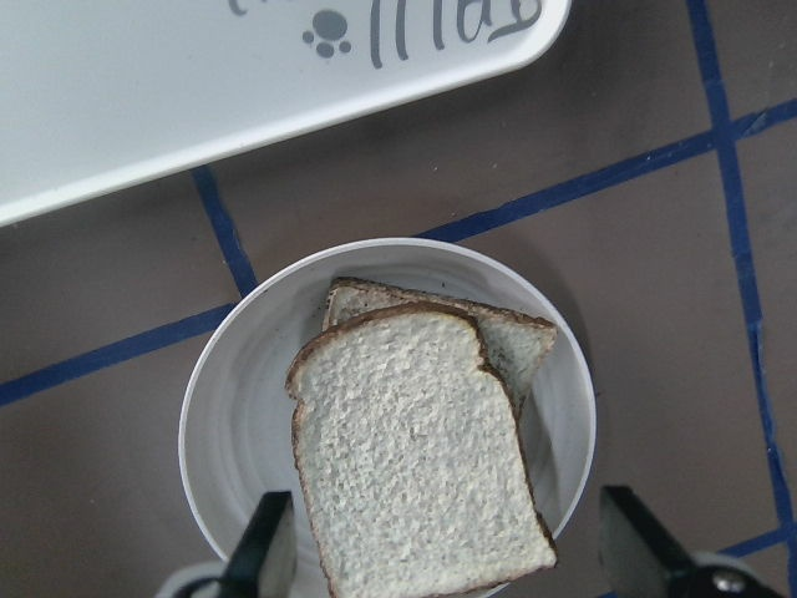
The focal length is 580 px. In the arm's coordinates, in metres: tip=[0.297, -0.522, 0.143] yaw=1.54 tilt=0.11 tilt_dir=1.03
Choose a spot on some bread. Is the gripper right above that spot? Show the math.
Bread: pixel (414, 476)
Going straight down, the gripper lands at: (408, 394)
Gap right in the image ≈ 0.002 m
Gap up in the image ≈ -0.037 m
Image right, in the arm's axes = (cos(yaw), sin(yaw)) = (cos(1.54), sin(1.54)) = (0.031, 1.000)
Image up, in the arm's axes = (-sin(yaw), cos(yaw)) = (-1.000, 0.031)
Move = gap right * image right + gap up * image up = 0.002 * (0.031, 1.000) + (-0.037) * (-1.000, 0.031) = (0.037, 0.001) m
Target = tip + move = (0.297, -0.522) + (0.037, 0.001) = (0.334, -0.521) m
Length of the move = sqrt(0.037^2 + 0.001^2) = 0.037 m
Lined up (within 0.02 m)? 0.037 >= 0.02, so no
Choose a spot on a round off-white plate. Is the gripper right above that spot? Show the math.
Round off-white plate: pixel (237, 455)
Going straight down, the gripper lands at: (408, 394)
Gap right in the image ≈ -0.082 m
Gap up in the image ≈ -0.038 m
Image right, in the arm's axes = (cos(yaw), sin(yaw)) = (cos(1.54), sin(1.54)) = (0.031, 1.000)
Image up, in the arm's axes = (-sin(yaw), cos(yaw)) = (-1.000, 0.031)
Move = gap right * image right + gap up * image up = -0.082 * (0.031, 1.000) + (-0.038) * (-1.000, 0.031) = (0.035, -0.083) m
Target = tip + move = (0.297, -0.522) + (0.035, -0.083) = (0.332, -0.605) m
Length of the move = sqrt(0.035^2 + (-0.083)^2) = 0.090 m
Lined up (within 0.02 m)? 0.090 >= 0.02, so no
